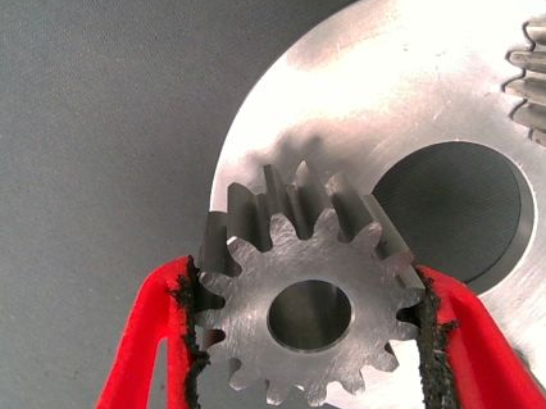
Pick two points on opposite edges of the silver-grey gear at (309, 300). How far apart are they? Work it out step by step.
Real span ≈ 4.4 cm
Edges: (307, 401), (313, 171)
Apparent span = √((313 − 307)² + (401 − 171)²) = 230 px
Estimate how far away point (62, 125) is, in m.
0.14
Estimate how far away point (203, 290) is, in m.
0.09
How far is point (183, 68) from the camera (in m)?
0.14
